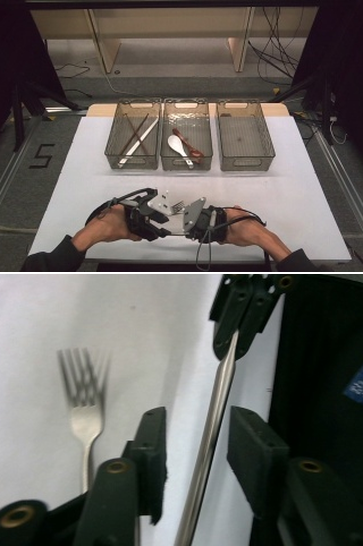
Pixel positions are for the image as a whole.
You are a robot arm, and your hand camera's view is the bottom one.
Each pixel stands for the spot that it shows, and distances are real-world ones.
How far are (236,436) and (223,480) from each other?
0.085 meters

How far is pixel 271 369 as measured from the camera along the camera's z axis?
7.41 inches

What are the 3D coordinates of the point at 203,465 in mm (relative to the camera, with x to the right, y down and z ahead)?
(10, 25, 111)

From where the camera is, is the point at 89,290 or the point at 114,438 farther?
the point at 89,290

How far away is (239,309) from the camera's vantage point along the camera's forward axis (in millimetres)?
116

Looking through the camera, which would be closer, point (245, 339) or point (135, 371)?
point (245, 339)

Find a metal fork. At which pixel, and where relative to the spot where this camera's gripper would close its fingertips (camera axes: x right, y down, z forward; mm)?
(84,410), offset (-78, -7, 63)

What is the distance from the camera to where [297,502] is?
6.4cm

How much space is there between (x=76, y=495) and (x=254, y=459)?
0.134 m

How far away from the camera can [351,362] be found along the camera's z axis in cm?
21.5

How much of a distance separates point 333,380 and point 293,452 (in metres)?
0.072

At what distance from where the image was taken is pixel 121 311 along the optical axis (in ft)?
0.631

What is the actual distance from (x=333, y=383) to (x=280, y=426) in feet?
0.191

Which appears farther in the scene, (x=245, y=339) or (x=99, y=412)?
(x=99, y=412)

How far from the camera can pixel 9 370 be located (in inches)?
7.05

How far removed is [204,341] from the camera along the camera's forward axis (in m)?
0.191

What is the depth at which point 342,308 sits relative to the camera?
246 millimetres

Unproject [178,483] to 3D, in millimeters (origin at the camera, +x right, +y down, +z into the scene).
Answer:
(-2, 51, 170)
